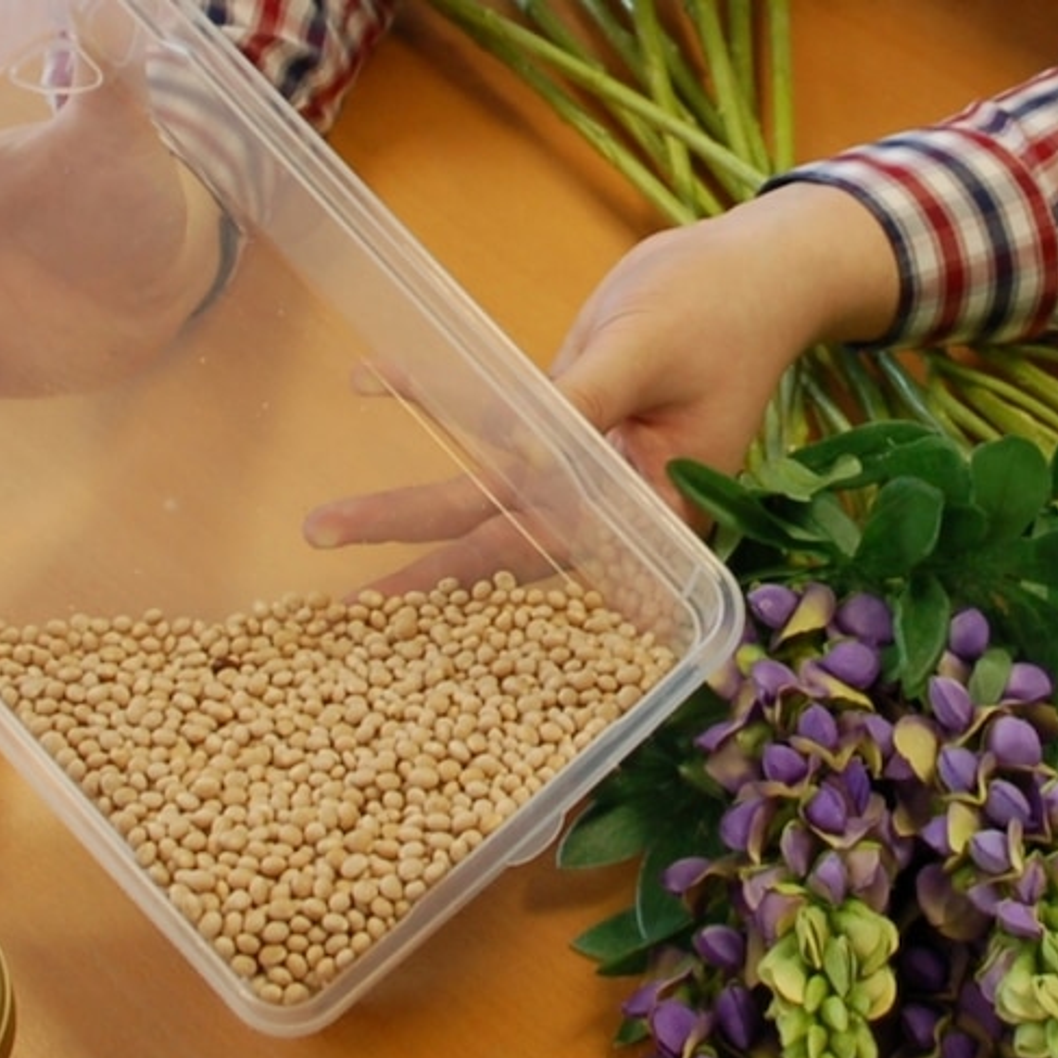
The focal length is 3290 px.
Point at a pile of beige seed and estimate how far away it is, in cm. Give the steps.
Position in the image: (320, 746)
Edge pixels: (72, 778), (672, 661)
Size in pixels = sqrt((672 - 72)^2 + (778 - 661)^2) = 611 px
Actual size ≈ 17.8 cm
Depth = focal length * actual size / size in pixels = 3290 * 17.8 / 611 = 95.8 cm
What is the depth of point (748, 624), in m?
0.946
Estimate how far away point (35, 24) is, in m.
1.071
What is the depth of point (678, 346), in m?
1.043
